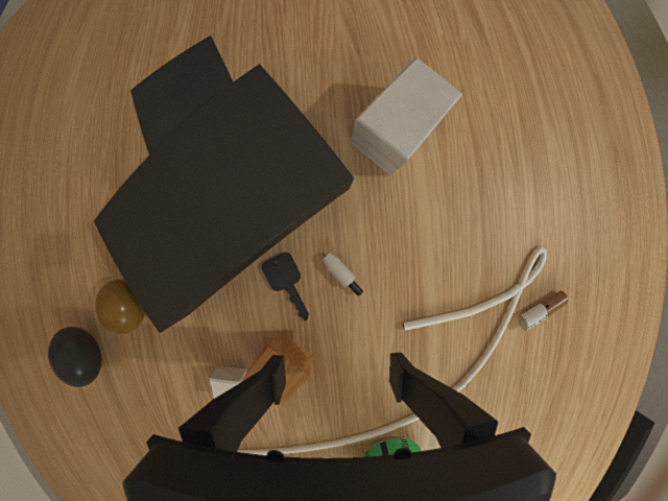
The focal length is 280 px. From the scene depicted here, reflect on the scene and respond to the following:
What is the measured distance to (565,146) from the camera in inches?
7.27

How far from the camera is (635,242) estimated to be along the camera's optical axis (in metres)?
0.192

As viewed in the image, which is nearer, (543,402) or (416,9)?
(416,9)

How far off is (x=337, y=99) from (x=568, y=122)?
0.219 meters

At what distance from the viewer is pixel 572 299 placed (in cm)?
19.5

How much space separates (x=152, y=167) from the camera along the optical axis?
14.2 centimetres

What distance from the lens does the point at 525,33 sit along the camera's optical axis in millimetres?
175

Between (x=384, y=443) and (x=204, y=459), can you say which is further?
(x=384, y=443)

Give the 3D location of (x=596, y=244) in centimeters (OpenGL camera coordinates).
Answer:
(25.6, 0.6, -19.2)

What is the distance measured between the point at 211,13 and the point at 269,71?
0.327 ft

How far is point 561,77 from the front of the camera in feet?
0.586

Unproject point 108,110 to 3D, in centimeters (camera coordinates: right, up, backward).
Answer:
(-20.8, 12.9, -17.9)

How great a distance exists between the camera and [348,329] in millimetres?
195

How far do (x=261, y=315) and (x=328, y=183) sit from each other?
107 mm

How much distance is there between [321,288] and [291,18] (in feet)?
0.717

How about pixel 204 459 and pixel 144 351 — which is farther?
pixel 144 351

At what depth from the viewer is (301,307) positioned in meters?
0.191
